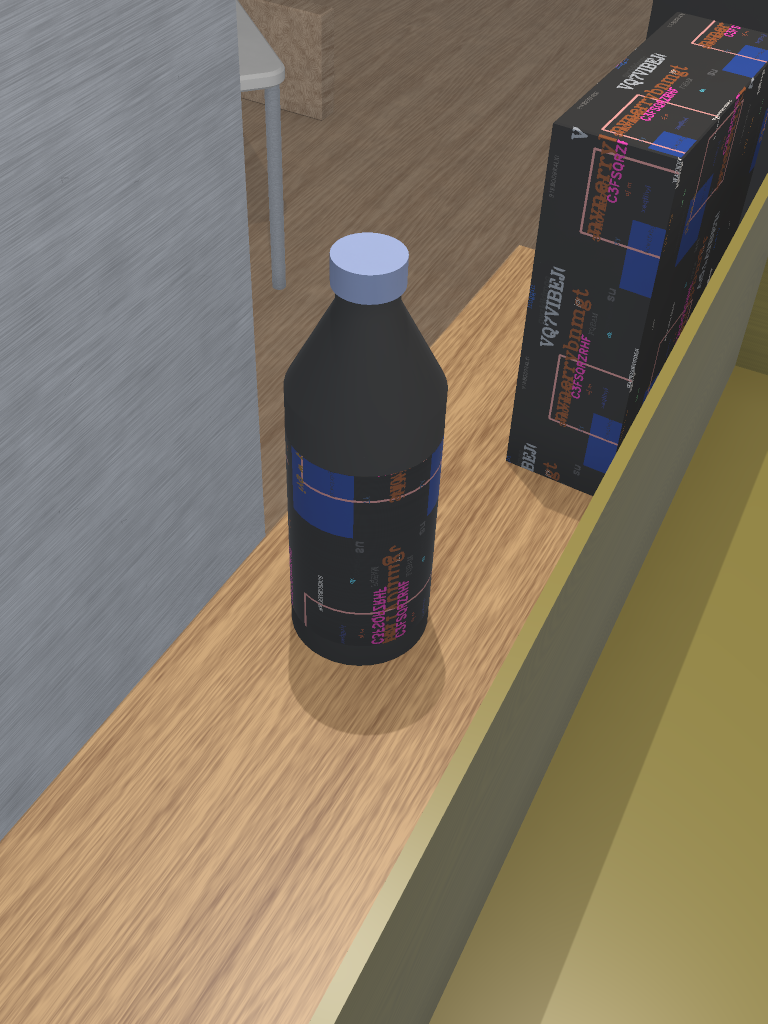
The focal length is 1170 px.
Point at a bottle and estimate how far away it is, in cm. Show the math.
Position in the image: (363, 462)
Opposite edges: (286, 451), (442, 446)
Span in pixels = sqrt((442 - 286)^2 + (451 - 446)^2) = 156 px
Actual span ≈ 6.6 cm
Distance from the camera = focal length * actual span / span in pixels = 1170 * 6.6 / 156 = 49.5 cm
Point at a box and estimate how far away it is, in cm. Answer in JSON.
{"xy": [632, 236], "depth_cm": 54.3}
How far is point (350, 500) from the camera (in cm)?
48.8
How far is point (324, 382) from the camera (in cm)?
46.2
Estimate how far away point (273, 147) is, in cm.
219.6
